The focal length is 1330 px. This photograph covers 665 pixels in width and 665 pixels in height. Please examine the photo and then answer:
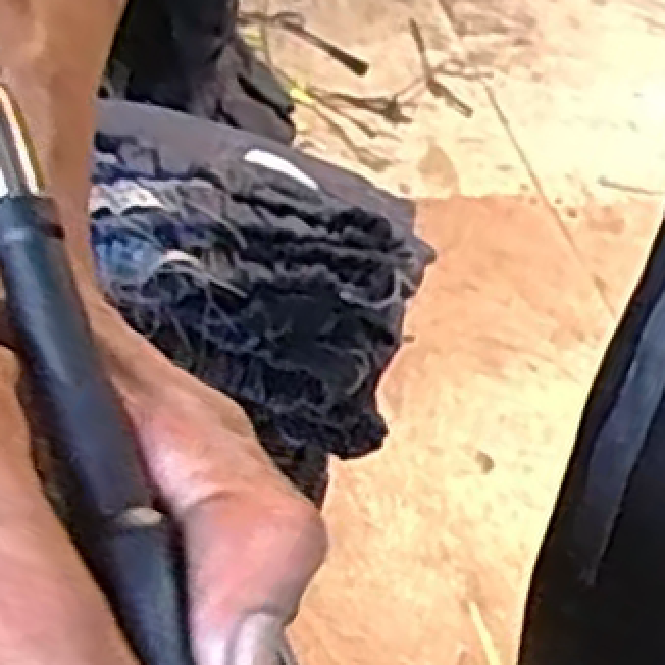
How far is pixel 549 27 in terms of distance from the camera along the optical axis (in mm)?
2677

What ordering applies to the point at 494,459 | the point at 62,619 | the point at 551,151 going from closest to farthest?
the point at 62,619, the point at 494,459, the point at 551,151

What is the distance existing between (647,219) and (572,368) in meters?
0.399

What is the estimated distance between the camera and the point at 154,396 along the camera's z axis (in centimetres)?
24.7

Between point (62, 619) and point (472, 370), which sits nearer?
point (62, 619)

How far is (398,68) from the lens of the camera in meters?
2.506

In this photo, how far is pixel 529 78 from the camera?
2.506 meters

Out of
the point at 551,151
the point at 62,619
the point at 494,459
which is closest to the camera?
the point at 62,619

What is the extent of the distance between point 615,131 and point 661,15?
444 mm

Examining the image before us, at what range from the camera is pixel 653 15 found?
8.909 ft

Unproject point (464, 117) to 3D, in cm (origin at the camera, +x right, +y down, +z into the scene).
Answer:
(22.9, -37.3, 237.2)

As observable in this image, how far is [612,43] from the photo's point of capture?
2613 millimetres

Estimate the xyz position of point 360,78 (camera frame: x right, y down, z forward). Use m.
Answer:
(0.049, -0.459, 2.468)

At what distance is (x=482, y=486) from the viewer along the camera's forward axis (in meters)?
1.660

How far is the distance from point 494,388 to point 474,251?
1.085 ft

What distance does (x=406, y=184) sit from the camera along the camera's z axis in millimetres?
2224

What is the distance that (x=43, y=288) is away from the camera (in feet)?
0.777

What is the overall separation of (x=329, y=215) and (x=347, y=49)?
1.938 meters

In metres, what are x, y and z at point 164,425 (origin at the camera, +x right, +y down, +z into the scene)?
(-0.031, 0.017, 0.241)

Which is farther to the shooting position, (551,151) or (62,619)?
(551,151)

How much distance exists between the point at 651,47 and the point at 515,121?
1.297 ft

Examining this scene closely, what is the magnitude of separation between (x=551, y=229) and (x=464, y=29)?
26.27 inches
